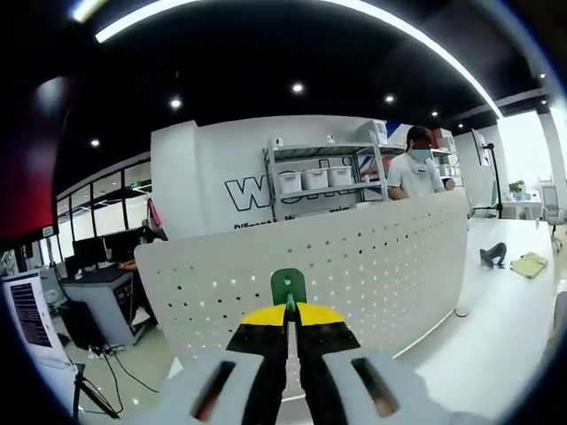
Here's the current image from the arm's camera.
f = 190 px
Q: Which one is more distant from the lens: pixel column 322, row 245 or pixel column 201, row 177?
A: pixel column 201, row 177
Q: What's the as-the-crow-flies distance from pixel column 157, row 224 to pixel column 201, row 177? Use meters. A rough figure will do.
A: 0.9 meters
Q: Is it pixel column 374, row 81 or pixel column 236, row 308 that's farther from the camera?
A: pixel column 374, row 81
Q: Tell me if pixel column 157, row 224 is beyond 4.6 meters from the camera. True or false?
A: false
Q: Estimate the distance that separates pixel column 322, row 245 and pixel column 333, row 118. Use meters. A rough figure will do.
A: 3.3 meters
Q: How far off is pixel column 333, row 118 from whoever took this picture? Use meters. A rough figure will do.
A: 2.9 meters
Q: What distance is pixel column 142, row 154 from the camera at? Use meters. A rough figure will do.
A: 2.7 meters
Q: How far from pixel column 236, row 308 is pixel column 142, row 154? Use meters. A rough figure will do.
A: 3.9 meters
